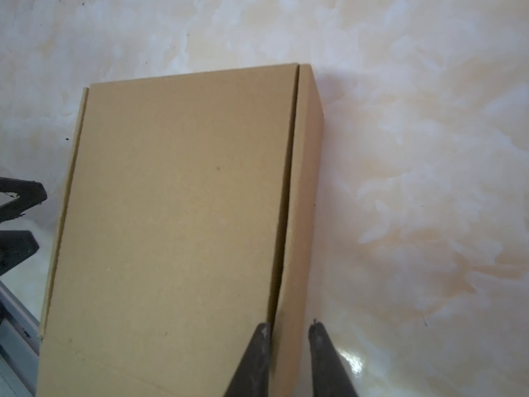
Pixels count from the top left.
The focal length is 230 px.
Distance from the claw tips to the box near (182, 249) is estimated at 2.6 inches.
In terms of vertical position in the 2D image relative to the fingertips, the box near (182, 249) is further up.
